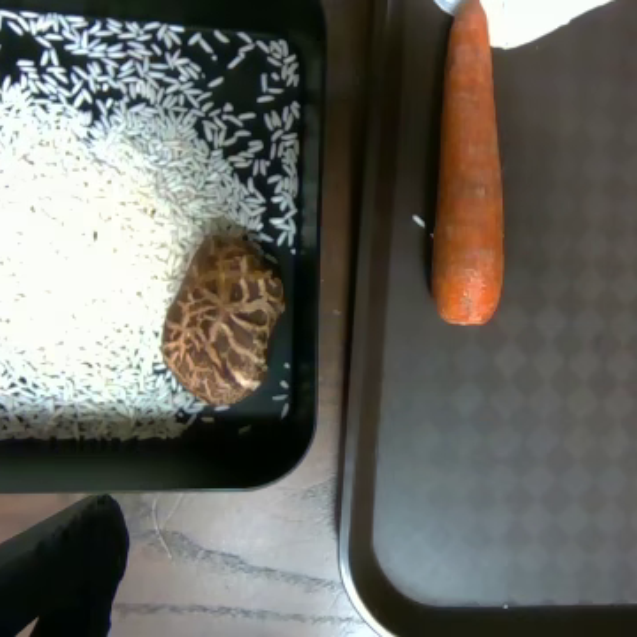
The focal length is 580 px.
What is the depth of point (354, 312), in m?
0.240
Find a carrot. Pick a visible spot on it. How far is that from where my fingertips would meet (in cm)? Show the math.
Where the fingertips would meet: at (393, 522), depth ≈ 9.5 cm
Carrot: at (468, 282), depth ≈ 22.4 cm
Ahead = object depth − fingertip depth = 22.4 − 9.5 = 12.9 cm
Right of the fingertips ≈ 2.8 cm
Down from the fingertips ≈ -4.8 cm
Straight-line distance = √(ahead² + right² + down²) = √(12.9² + 2.8² + (-4.8)²) = 14.0 cm
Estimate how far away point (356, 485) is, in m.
0.243
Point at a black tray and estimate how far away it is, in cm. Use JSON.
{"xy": [236, 452], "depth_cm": 23.4}
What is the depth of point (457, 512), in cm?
25.1
